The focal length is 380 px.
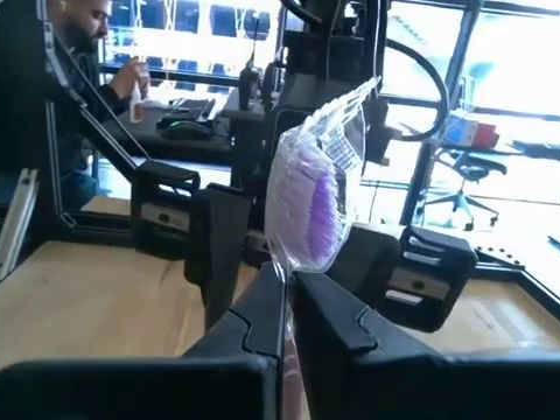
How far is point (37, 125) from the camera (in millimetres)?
463

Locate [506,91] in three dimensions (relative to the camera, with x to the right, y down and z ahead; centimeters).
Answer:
(188.7, -98.9, 324.8)

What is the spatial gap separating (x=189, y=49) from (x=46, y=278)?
278.6 centimetres

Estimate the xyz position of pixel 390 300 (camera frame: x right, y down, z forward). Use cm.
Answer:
(6.0, 4.9, 20.9)

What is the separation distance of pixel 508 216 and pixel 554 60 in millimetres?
1311

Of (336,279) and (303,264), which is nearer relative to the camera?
(303,264)

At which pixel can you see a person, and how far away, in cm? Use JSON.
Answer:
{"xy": [15, 106], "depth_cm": 45.1}

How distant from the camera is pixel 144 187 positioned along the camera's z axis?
0.208 meters

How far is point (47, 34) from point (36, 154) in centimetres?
15.3

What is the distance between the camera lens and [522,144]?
225.3 cm

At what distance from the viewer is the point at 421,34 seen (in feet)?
10.322

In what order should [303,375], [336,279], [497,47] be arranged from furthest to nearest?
1. [497,47]
2. [336,279]
3. [303,375]

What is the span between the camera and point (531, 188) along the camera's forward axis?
3.248m

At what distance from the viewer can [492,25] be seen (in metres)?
3.100

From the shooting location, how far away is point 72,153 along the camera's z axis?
1.741 feet

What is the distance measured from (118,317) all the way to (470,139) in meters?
2.151

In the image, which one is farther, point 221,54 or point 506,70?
point 506,70

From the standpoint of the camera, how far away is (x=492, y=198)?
328.9cm
